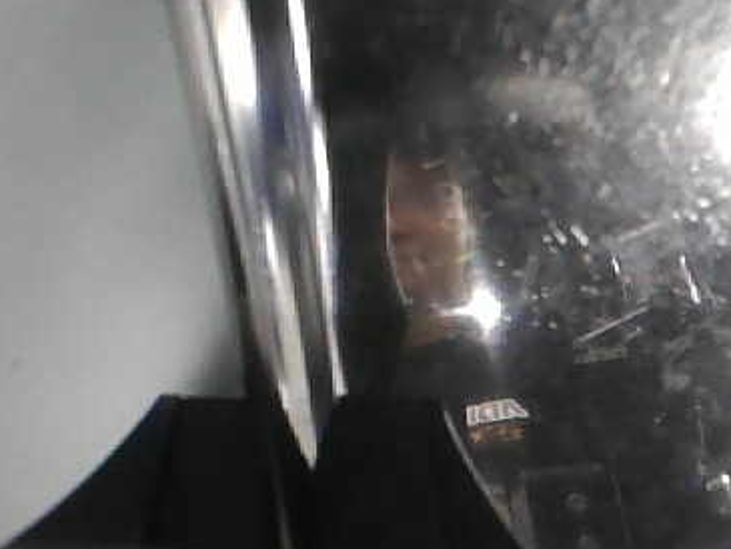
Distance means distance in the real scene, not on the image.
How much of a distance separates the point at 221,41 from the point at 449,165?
0.125 feet

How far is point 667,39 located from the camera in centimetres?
14.0

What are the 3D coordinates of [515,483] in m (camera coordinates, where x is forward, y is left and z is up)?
(0.169, -0.025, -0.035)

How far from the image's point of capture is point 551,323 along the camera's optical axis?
0.522 feet

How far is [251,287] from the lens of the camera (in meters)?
0.135

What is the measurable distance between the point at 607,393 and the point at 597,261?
24 millimetres

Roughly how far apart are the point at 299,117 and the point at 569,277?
0.049 m

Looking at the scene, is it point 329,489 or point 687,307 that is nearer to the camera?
point 329,489

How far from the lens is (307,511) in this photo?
3.93 inches

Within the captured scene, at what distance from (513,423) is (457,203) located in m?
0.040

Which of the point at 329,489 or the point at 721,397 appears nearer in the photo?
the point at 329,489

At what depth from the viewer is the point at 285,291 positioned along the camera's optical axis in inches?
5.66

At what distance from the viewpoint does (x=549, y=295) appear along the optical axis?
0.514 feet

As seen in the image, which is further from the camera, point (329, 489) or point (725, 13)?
point (725, 13)

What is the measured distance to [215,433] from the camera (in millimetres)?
107

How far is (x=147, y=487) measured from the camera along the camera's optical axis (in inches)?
3.64

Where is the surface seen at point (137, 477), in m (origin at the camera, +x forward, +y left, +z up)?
(0.094, 0.022, -0.020)
